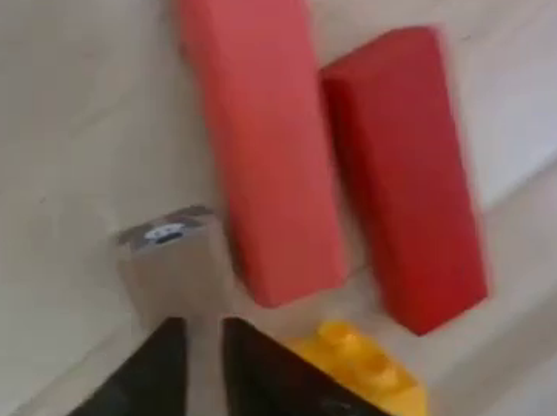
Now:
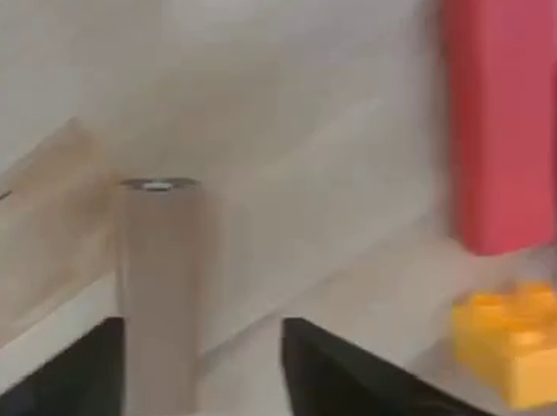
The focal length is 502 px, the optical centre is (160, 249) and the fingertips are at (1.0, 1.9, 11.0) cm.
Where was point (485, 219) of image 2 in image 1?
[262, 260]
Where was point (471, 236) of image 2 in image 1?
[253, 283]
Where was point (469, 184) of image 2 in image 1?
[237, 215]
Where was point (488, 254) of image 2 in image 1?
[275, 305]
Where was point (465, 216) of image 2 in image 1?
[239, 257]
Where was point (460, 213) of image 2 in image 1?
[235, 254]
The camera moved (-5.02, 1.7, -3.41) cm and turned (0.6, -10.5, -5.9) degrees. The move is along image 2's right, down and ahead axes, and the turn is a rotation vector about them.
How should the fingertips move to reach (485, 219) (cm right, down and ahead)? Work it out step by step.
In image 1: (262, 260)
Lens distortion: small
Without the rotation = (262, 260) rotated by (-0.6, 10.5, 5.9) degrees = (360, 282)
Parallax in x = 360 - 485 = -125 px
Pixels from centre = 360 - 160 = 200 px
Depth = (focal length * move right - pixels from centre * move ahead) / parallax = (502 * (-5.02) - 200 * (-3.41)) / (-125) = (-2520.04 - (-682)) / (-125) = -1838.04 / (-125) = 14.7 cm
Right of the camera = (x - centre x) * depth / focal length = (485 - 160) * 14.7 / 502 = 9.5 cm
Down from the camera = (y - centre y) * depth / focal length = (219 - 249) * 14.7 / 502 = -0.9 cm
From the fingertips = (right, down, depth) - fingertips = (9.5, -0.9, 14.7) - (1.0, 1.9, 11.0) = (8.5, -2.8, 3.7) cm
Would closing now pinch that exact spot? no
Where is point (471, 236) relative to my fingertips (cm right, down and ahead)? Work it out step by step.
In image 1: (253, 283)
Lens distortion: small
Without the rotation = (253, 283) rotated by (-0.6, 10.5, 5.9) degrees = (348, 305)
Parallax in x = 348 - 471 = -123 px
Pixels from centre = 348 - 160 = 188 px
Depth = (focal length * move right - pixels from centre * move ahead) / parallax = (502 * (-5.02) - 188 * (-3.41)) / (-123) = (-2520.04 - (-641.08)) / (-123) = -1878.96 / (-123) = 15.3 cm
Right of the camera = (x - centre x) * depth / focal length = (471 - 160) * 15.3 / 502 = 9.5 cm
Down from the camera = (y - centre y) * depth / focal length = (236 - 249) * 15.3 / 502 = -0.4 cm
From the fingertips = (right, down, depth) - fingertips = (9.5, -0.4, 15.3) - (1.0, 1.9, 11.0) = (8.5, -2.3, 4.3) cm
Would closing now pinch that exact spot? no
